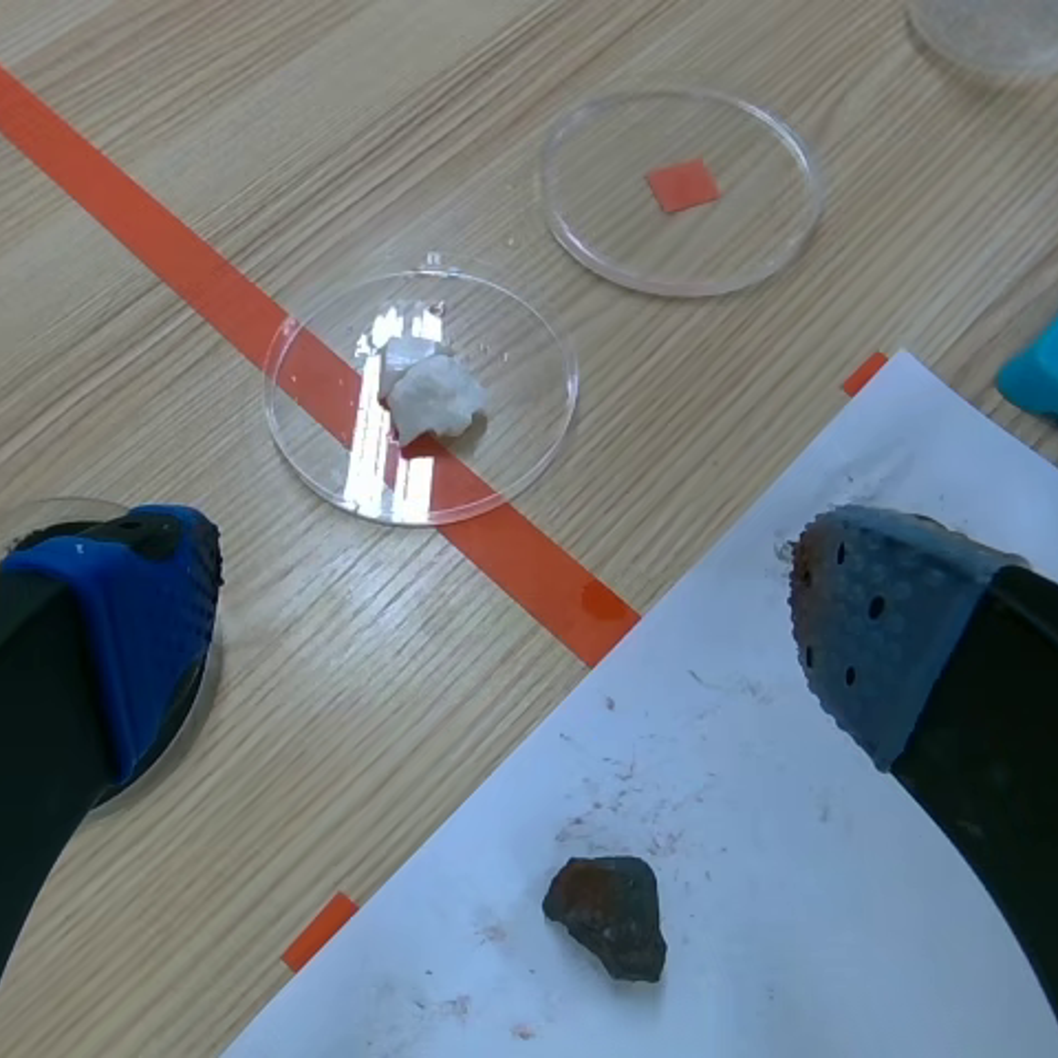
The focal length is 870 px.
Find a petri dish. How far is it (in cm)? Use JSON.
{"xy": [713, 247], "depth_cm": 27.8}
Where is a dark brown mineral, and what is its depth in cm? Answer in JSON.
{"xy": [605, 902], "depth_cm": 18.6}
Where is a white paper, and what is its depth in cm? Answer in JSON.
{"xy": [829, 926], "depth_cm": 19.6}
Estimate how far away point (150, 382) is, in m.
0.267
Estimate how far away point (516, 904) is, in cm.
20.1
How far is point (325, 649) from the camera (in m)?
0.229
